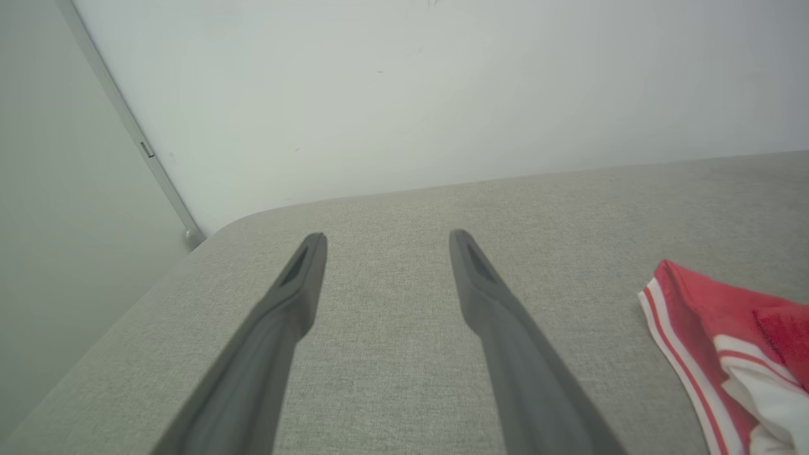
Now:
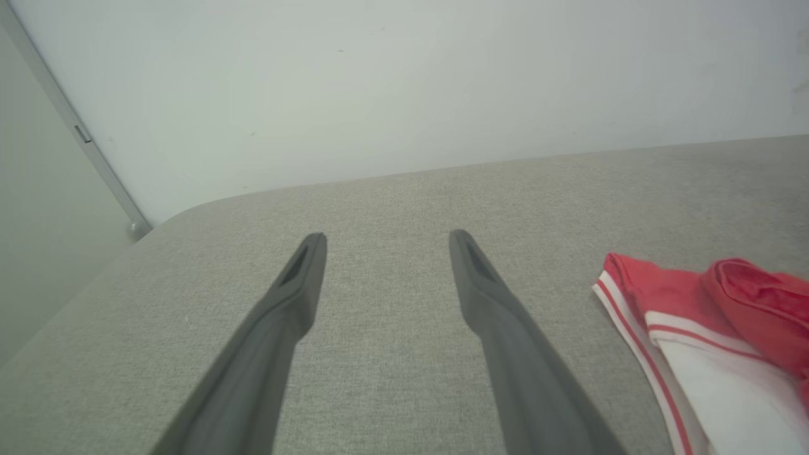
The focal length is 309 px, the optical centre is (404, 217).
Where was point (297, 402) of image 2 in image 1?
[350, 393]
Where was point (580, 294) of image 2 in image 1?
[616, 304]
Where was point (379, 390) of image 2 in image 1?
[424, 386]
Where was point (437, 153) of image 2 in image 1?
[471, 167]
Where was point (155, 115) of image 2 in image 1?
[211, 133]
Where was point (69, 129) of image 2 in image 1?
[136, 145]
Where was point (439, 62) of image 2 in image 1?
[474, 80]
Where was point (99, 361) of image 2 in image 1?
[172, 352]
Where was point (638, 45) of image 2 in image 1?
[677, 57]
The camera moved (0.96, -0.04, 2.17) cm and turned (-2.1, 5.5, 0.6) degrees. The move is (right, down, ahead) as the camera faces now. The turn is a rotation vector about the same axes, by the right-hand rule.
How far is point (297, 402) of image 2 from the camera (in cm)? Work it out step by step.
In image 1: (350, 393)
Lens distortion: small
Corrected for the turn = (350, 393) rotated by (2.1, -5.5, -0.6) degrees = (322, 383)
Parallax in x = 322 − 297 = 25 px
Pixels from centre = 322 − 404 = -82 px
Depth = (focal length × move right − pixels from centre × move ahead) / parallax = (309 × 0.96 − (-82) × 2.17) / 25 = (296.64 − (-177.94)) / 25 = 474.58 / 25 = 19.0 cm
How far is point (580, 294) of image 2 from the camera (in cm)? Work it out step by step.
In image 1: (616, 304)
Lens distortion: small
Corrected for the turn = (616, 304) rotated by (2.1, -5.5, -0.6) degrees = (574, 285)
Parallax in y = 285 − 294 = -9 px, too small to triangulate
Estimated depth ≈ 21.5 cm
